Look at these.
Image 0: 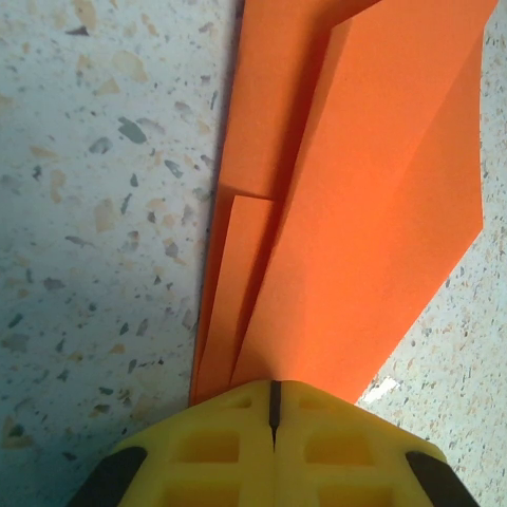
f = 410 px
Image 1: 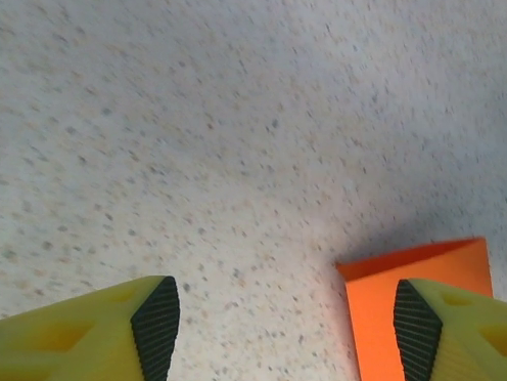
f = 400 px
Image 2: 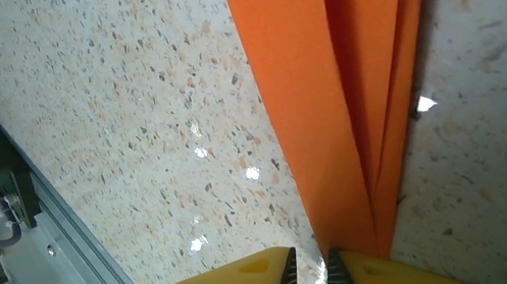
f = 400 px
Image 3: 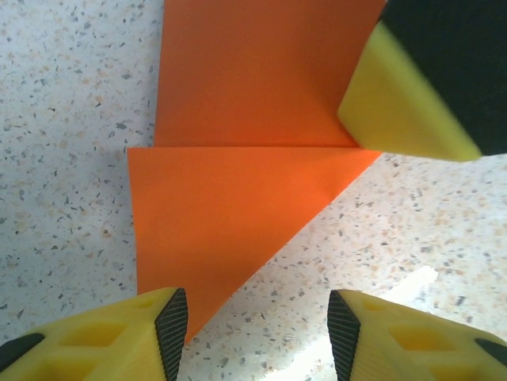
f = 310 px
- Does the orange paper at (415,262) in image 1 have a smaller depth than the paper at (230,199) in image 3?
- Nope
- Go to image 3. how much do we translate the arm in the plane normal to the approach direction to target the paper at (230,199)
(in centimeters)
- Left by 1.2cm; up by 0.9cm
